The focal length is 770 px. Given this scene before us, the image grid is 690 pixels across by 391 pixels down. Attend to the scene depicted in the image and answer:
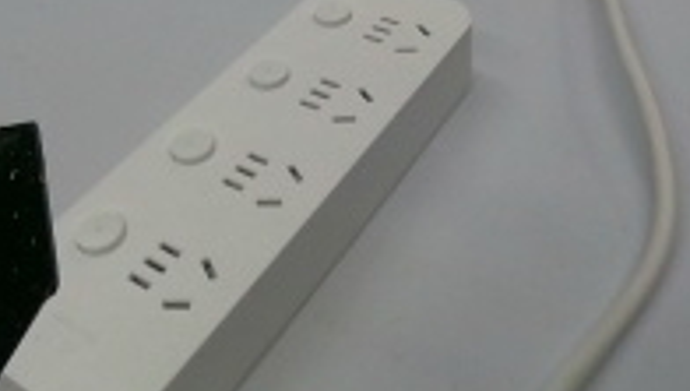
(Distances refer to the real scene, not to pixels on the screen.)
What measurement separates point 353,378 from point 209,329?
48 millimetres

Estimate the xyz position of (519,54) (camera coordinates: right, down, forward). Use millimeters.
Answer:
(75, -61, 327)

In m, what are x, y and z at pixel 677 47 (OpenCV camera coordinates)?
(0.141, -0.063, 0.322)

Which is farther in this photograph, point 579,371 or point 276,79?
point 276,79

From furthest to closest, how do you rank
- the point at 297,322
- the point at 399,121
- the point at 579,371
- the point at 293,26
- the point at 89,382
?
the point at 293,26 → the point at 399,121 → the point at 297,322 → the point at 579,371 → the point at 89,382

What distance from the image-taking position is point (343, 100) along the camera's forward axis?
0.873ft

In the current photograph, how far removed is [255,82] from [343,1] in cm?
5.9

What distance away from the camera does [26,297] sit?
0.089m

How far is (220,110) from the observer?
266 mm

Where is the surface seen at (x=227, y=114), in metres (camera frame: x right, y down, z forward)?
(-0.041, -0.028, 0.264)

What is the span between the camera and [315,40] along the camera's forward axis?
0.291 meters

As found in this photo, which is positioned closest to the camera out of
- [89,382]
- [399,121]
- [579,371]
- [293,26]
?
[89,382]

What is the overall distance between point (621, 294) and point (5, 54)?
0.935 ft

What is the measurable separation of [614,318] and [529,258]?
0.033 m

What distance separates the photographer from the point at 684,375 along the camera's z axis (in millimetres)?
221

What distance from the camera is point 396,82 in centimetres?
27.0

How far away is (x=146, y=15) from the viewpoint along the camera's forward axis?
36.5 cm

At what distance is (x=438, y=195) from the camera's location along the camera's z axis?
274mm

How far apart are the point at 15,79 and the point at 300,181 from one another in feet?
0.565

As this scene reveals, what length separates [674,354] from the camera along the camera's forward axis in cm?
22.6

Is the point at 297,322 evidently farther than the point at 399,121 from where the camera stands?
No

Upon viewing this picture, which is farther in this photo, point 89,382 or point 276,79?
point 276,79

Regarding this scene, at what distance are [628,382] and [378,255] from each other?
0.084m
